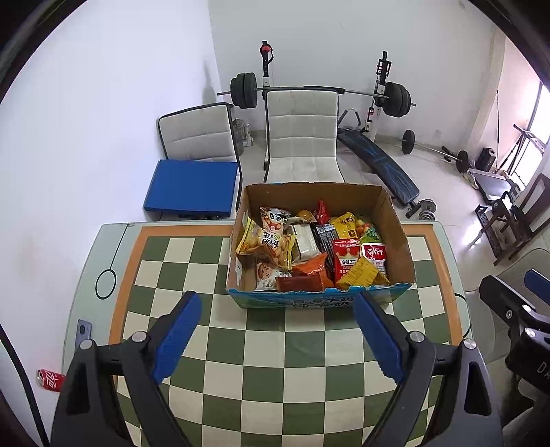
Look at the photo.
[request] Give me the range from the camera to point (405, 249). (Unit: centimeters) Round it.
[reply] roughly 36 centimeters
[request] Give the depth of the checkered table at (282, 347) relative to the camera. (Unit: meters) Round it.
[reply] roughly 0.37 meters
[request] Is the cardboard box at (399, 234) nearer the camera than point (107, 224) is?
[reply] yes
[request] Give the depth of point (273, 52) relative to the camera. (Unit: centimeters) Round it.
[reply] roughly 137 centimeters
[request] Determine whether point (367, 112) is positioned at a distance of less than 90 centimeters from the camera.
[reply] no
